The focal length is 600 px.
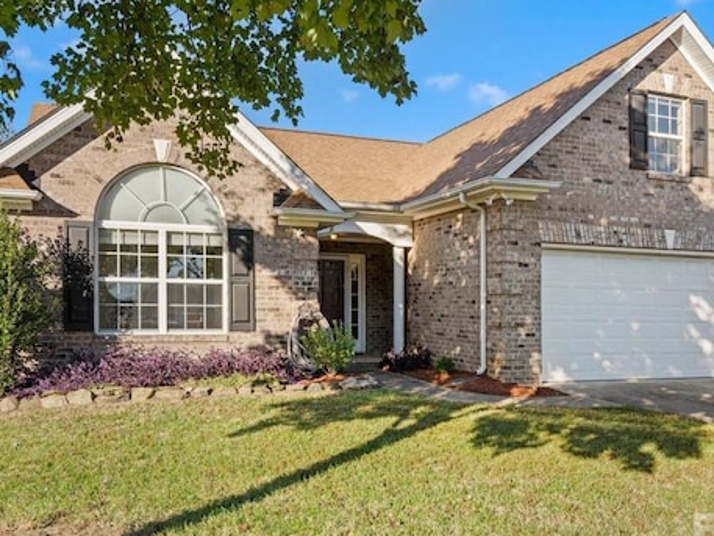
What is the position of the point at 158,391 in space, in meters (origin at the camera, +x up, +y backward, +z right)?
(-1.86, -9.04, -2.98)

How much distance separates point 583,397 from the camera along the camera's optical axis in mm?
9527

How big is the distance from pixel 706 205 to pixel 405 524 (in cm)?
1052

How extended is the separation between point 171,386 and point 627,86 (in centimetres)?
981

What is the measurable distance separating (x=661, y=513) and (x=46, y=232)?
9.48 metres

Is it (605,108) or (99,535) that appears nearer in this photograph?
(99,535)

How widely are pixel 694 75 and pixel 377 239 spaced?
7321 millimetres

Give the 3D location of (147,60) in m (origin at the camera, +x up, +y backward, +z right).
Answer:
(1.93, -5.62, -1.95)

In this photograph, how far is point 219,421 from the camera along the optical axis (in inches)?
299

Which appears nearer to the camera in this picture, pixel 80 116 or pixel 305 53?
pixel 305 53

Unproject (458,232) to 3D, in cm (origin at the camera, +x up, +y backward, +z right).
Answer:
(70, -1177, 198)

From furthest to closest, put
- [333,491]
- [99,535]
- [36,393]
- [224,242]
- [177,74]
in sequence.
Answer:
[224,242]
[36,393]
[177,74]
[333,491]
[99,535]

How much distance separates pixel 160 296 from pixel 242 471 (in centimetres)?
571

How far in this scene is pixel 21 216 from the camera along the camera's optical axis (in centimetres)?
975

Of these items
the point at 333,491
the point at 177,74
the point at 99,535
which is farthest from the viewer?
the point at 177,74

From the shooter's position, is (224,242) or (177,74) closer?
(177,74)

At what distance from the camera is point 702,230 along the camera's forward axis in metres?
11.9

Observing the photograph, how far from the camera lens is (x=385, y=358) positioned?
41.7 feet

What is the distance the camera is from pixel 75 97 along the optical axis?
5721mm

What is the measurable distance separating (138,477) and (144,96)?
355 centimetres

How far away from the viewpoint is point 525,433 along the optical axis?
22.9ft

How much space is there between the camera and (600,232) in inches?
439

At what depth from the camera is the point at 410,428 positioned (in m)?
7.19
